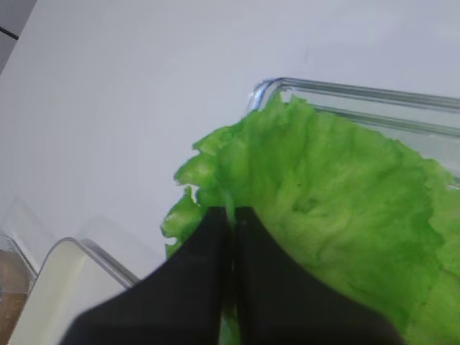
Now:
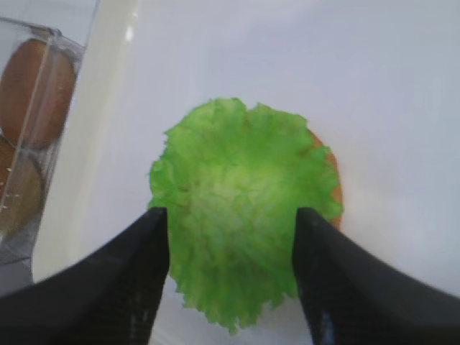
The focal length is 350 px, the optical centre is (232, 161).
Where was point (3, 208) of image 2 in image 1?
out of view
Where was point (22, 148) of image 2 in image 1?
out of view
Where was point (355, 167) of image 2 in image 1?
out of view
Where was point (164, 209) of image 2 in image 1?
on the gripper
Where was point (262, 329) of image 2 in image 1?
out of view
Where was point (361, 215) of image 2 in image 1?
out of view
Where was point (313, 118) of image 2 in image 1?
out of view
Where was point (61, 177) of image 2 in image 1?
out of view
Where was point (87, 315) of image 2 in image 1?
on the gripper
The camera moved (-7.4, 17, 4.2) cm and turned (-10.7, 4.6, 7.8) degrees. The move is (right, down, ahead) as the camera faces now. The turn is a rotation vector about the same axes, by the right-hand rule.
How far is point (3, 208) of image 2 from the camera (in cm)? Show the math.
Match in image 1: out of view, so can't triangulate
Depth ≈ 25.9 cm
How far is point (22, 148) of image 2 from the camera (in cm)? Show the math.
Match in image 1: out of view, so can't triangulate
Depth ≈ 25.6 cm
